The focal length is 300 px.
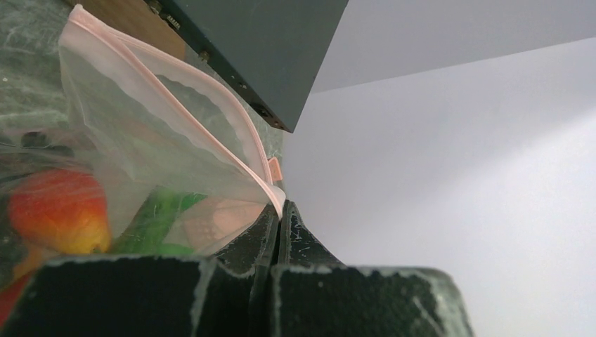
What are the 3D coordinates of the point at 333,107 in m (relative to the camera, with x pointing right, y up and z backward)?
(0.118, 0.206, -0.988)

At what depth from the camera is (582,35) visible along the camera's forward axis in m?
0.76

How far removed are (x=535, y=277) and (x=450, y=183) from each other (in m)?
0.27

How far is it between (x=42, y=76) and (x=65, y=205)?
0.595ft

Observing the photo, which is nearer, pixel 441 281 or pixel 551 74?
pixel 441 281

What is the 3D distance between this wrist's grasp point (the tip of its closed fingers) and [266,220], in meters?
0.04

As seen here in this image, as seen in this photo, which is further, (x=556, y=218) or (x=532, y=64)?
(x=532, y=64)

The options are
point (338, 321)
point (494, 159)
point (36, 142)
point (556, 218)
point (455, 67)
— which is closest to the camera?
point (338, 321)

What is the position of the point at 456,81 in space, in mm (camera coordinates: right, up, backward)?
(456, 256, -863)

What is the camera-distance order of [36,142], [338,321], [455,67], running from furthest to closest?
[455,67]
[36,142]
[338,321]

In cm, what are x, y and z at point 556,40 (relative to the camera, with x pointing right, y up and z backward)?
(67.2, 33.8, -77.8)

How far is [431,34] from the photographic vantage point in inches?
30.14

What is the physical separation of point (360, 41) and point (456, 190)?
1.516ft

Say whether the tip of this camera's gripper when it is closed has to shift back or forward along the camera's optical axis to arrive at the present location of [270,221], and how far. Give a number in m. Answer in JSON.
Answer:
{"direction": "back", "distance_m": 0.039}

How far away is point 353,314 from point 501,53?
1.03 m

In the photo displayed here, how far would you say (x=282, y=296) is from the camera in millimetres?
32

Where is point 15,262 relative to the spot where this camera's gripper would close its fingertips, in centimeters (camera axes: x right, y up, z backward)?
(-26.6, -7.2, -14.1)

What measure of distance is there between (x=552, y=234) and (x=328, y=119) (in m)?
0.64

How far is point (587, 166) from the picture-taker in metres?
0.69

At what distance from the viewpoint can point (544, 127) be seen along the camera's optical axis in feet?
2.46

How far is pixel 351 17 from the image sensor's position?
71.8 centimetres

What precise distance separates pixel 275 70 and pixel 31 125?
0.29 metres

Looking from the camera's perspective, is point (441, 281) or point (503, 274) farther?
point (503, 274)

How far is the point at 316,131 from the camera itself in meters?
0.98

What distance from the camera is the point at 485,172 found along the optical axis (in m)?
0.77

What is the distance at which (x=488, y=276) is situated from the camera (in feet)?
2.30

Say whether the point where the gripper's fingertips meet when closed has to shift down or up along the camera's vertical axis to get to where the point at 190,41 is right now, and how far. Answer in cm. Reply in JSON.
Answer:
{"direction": "up", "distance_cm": 14.4}
